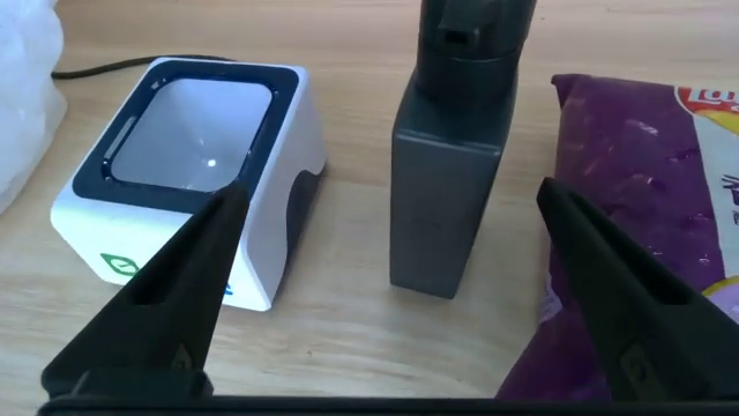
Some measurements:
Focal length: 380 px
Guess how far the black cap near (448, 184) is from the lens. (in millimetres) Approximately 123 millimeters
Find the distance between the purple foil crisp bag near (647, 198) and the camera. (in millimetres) Approximately 151 millimeters
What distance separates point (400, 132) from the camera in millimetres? Approximately 114 millimeters
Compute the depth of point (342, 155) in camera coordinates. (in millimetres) Approximately 254 millimeters
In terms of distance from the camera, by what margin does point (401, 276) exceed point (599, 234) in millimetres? Approximately 88 millimeters
